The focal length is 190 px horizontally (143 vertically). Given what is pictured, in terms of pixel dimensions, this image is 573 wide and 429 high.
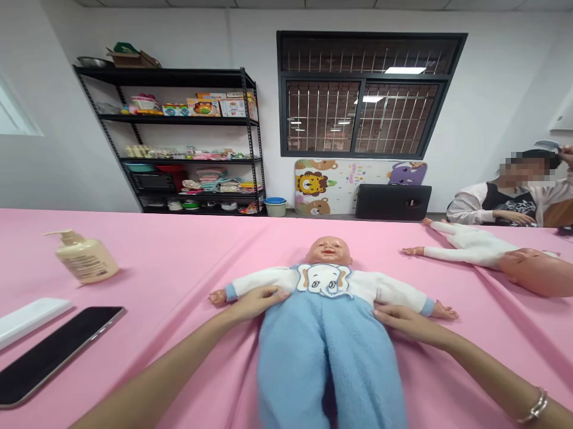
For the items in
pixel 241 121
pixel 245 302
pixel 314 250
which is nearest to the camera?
pixel 245 302

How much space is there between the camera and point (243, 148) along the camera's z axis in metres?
2.269

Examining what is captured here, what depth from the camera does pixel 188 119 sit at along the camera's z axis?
2.107m

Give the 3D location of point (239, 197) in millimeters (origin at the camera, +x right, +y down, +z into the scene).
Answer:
(-560, -284, 2432)

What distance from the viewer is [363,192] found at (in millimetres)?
2324

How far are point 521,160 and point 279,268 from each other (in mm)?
1464

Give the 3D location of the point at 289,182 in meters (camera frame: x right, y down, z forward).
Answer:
(0.053, -0.518, 2.292)

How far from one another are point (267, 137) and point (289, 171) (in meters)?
0.538

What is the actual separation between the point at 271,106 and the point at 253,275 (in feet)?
7.289

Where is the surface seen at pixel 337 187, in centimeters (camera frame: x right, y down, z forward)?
(64.3, -43.5, 229.8)

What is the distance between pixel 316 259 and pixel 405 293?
0.198 m

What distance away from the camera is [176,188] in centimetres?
248.2

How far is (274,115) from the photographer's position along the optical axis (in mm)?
1999

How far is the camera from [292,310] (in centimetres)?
32.5

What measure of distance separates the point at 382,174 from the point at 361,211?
2.154 ft

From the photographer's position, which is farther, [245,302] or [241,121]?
[241,121]

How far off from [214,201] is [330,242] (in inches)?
92.13

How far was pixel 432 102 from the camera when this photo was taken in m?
1.804

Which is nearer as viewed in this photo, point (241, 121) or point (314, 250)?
point (314, 250)

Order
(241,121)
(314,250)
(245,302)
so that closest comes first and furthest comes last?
(245,302) < (314,250) < (241,121)

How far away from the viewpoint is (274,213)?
240.0cm

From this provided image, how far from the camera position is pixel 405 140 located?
89.09 inches
